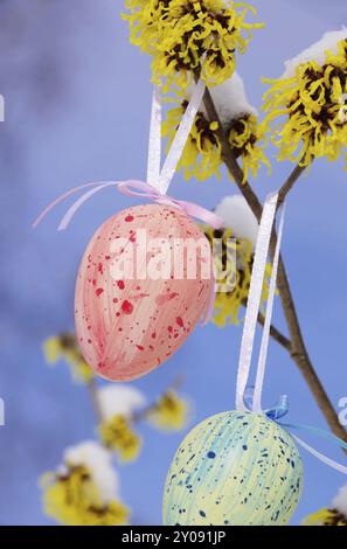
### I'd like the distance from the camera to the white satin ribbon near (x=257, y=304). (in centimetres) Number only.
40.1

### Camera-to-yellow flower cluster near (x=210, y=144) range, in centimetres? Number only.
45.0

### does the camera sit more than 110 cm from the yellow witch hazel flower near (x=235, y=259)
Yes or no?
no

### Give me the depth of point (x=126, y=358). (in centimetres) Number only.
40.0

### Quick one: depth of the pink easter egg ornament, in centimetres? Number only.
39.6

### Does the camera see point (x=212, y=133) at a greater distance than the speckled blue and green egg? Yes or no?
yes

